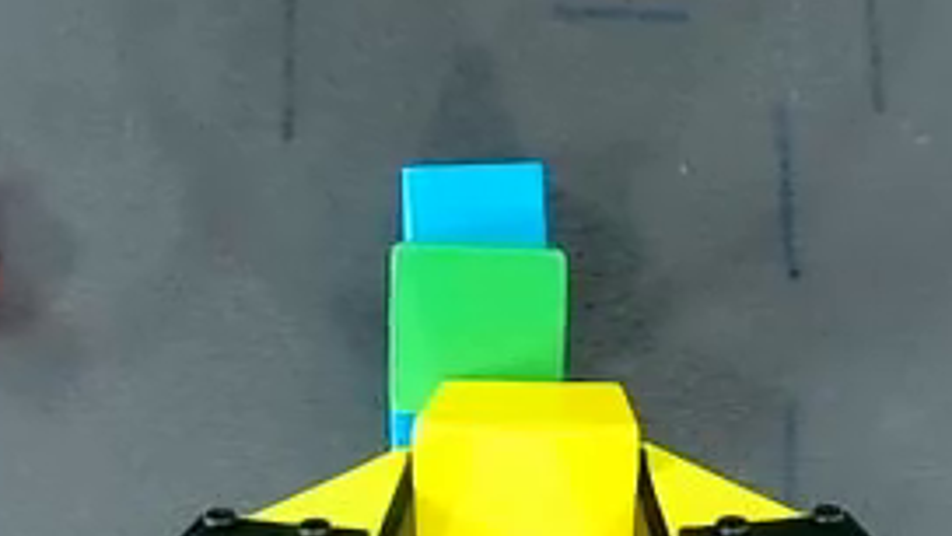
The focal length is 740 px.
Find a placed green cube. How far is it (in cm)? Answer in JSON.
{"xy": [470, 310], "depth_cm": 12.5}
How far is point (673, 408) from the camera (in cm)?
18.4
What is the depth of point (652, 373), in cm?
18.4
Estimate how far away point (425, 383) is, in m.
0.124
